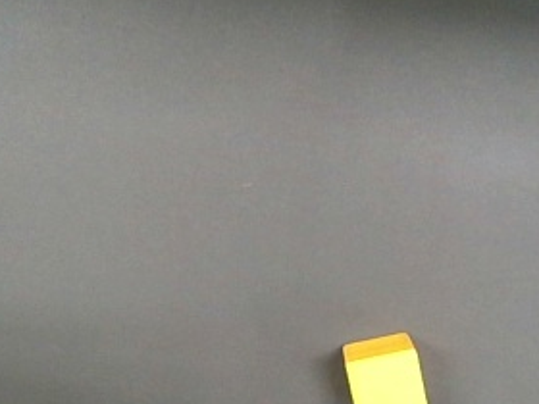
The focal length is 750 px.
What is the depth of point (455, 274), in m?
0.56
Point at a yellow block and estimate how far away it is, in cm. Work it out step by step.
Location: (387, 383)
Opposite edges: (347, 388), (423, 373)
Span in the image = sqrt((423 - 347)^2 + (388 - 373)^2) = 77 px
Real span ≈ 5.3 cm
Distance = focal length * real span / span in the image = 750 * 5.3 / 77 = 51.6 cm
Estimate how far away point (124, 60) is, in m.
0.54
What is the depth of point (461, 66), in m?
0.54
